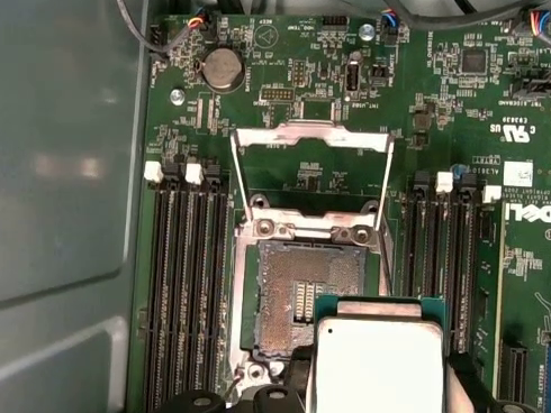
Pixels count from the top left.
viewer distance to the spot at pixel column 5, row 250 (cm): 14.4
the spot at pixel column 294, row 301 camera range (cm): 21.4
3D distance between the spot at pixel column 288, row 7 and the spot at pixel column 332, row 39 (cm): 3.8
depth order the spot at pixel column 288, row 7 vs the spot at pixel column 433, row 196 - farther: spot at pixel column 288, row 7
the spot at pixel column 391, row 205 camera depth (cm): 21.2
